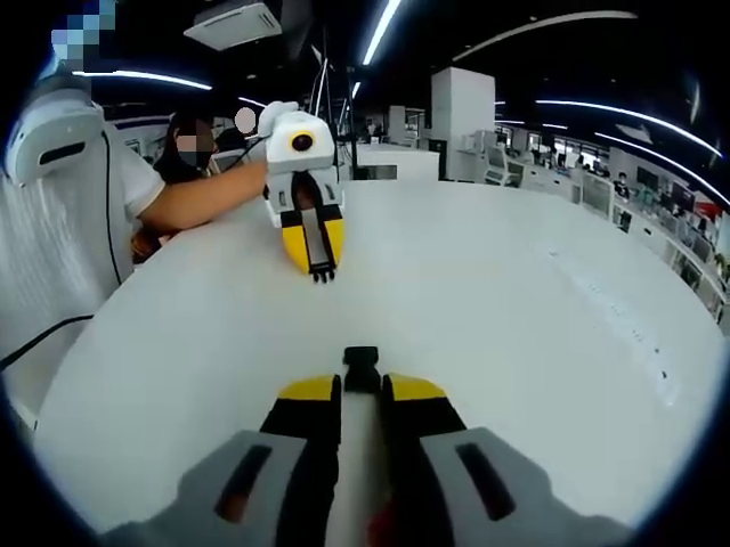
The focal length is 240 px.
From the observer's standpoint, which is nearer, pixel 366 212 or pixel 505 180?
pixel 366 212

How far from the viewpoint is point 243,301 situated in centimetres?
19.7

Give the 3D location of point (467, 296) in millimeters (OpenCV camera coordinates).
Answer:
(88, 18, 194)

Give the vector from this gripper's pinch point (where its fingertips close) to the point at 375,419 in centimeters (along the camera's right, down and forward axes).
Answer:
(-0.5, 1.9, -1.9)

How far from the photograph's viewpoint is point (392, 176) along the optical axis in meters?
1.936

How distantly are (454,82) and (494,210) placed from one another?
451.2cm

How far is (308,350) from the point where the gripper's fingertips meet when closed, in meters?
0.054

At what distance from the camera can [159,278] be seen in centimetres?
23.5

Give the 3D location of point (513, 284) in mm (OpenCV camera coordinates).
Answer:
(148, 9, 207)

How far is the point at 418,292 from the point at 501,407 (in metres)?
0.119

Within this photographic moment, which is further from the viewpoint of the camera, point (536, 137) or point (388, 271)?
point (536, 137)

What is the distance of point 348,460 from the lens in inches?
3.52

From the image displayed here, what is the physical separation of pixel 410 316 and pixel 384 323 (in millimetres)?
20

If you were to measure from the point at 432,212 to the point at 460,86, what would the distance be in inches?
181.18

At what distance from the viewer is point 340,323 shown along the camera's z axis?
0.572ft

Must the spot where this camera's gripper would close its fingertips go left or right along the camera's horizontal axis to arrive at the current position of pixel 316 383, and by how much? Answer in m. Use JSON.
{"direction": "left", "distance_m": 0.034}

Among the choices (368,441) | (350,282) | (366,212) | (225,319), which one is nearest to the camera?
(368,441)

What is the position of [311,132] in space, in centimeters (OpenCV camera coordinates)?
(-5.5, -15.1, 22.0)

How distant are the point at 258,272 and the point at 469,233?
27.6 cm

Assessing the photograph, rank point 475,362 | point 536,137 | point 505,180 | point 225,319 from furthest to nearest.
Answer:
point 536,137
point 505,180
point 225,319
point 475,362

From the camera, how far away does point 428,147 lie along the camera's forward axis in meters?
4.328

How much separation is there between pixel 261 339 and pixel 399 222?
0.258 metres

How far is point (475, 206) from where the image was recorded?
1.418 ft

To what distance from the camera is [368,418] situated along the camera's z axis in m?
0.110

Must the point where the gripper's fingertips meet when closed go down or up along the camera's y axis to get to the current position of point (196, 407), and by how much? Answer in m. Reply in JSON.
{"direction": "down", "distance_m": 0.026}

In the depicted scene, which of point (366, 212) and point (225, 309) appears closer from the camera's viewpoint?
point (225, 309)

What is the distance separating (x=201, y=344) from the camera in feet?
0.493
